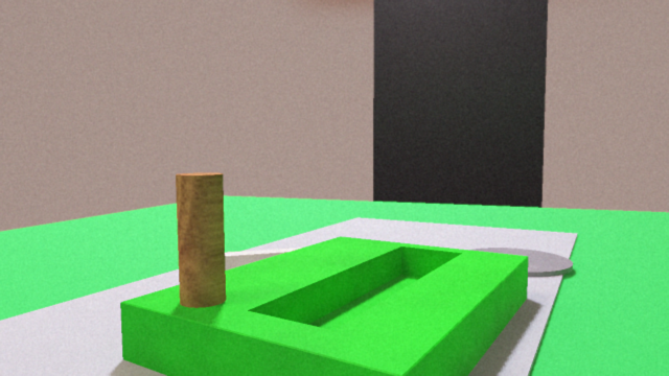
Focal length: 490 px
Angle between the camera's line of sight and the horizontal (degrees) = 5
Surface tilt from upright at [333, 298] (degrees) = 0
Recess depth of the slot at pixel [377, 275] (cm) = 2.1
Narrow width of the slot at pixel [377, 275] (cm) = 4.4
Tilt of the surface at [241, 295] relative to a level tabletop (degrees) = 0
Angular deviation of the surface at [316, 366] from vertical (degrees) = 0
